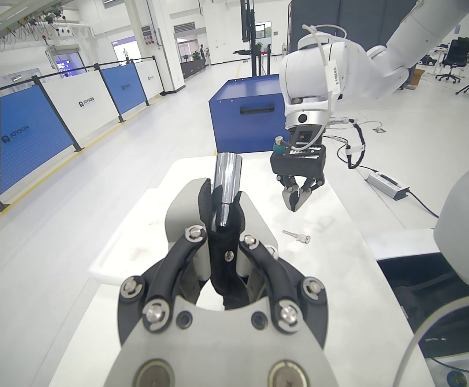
[request] Which side of the photo, bottom or top, should a crop start from so that the chrome cylinder seen at (227, 179) disappears before the small silver key seen at (303, 238)? Format: JSON
[reply] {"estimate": "top"}
[request] To slide the small silver key seen at (303, 238) away from the chrome cylinder seen at (227, 179), which way should I push it, left or right, from the camera's view? Format: JSON
[reply] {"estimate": "right"}
